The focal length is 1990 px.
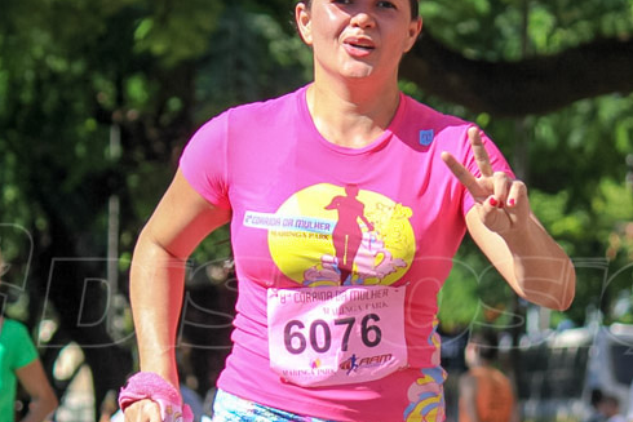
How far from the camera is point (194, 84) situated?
20717mm

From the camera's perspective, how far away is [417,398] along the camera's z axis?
4295 mm

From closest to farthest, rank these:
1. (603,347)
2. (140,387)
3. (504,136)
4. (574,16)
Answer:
1. (140,387)
2. (574,16)
3. (504,136)
4. (603,347)

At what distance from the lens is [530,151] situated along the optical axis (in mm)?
22200

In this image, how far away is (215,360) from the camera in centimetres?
2042

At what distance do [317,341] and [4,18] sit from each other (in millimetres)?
11167

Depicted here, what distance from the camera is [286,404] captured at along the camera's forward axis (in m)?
4.21

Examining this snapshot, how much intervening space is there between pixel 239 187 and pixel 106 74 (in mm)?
16682

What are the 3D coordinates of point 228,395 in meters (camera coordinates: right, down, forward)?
(-0.19, 0.40, 4.32)

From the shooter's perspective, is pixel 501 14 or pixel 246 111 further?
pixel 501 14

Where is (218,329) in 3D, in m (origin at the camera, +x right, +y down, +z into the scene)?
(-0.97, 1.18, 19.76)

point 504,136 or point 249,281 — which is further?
point 504,136

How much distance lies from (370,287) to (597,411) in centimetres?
3057

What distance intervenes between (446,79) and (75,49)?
568 cm

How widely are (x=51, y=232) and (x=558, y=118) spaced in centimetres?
646

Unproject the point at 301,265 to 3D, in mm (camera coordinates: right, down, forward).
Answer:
(-31, 115, 4225)

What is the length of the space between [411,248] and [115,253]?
1901 centimetres

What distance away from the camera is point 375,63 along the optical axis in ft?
14.1

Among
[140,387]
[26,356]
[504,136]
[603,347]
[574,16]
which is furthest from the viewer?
[603,347]

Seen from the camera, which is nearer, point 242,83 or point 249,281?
point 249,281

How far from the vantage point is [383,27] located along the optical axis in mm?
4326

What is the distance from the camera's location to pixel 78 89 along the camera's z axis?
21525 mm

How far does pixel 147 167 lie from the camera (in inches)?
886
